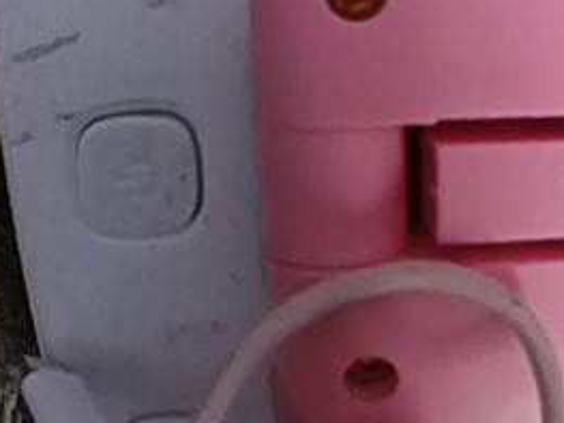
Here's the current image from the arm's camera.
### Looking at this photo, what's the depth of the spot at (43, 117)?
Approx. 8.7 centimeters

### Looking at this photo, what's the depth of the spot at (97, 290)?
Approx. 9.4 centimeters

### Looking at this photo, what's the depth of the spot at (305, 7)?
Approx. 6.5 centimeters

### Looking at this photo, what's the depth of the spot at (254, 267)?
Approx. 9.4 centimeters

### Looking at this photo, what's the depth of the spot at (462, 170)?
Approx. 6.7 centimeters

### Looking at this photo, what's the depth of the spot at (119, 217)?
Approx. 9.2 centimeters

